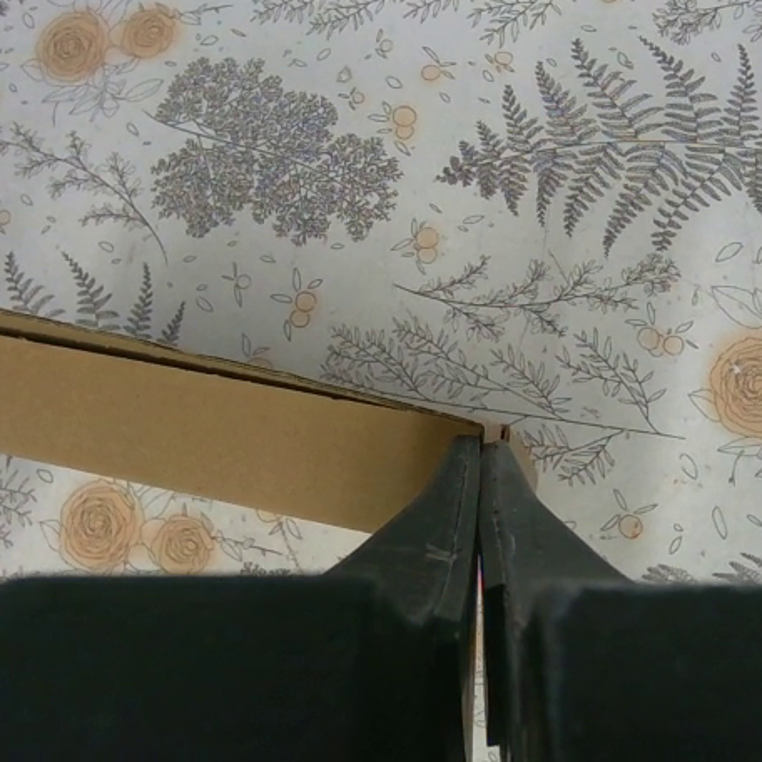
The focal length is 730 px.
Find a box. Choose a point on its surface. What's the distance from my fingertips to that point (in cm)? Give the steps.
Where the fingertips would meet: at (481, 458), depth: about 14.9 cm
Box: at (17, 385), depth: about 18.5 cm
Ahead = object depth - fingertip depth = 18.5 - 14.9 = 3.6 cm
Right of the fingertips: about -12.0 cm
Down from the fingertips: about -1.4 cm
Straight-line distance = sqrt(ahead^2 + right^2 + down^2) = sqrt(3.6^2 + (-12.0)^2 + (-1.4)^2) = 12.6 cm
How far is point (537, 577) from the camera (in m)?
0.079
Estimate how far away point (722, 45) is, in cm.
31.7
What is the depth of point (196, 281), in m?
0.331
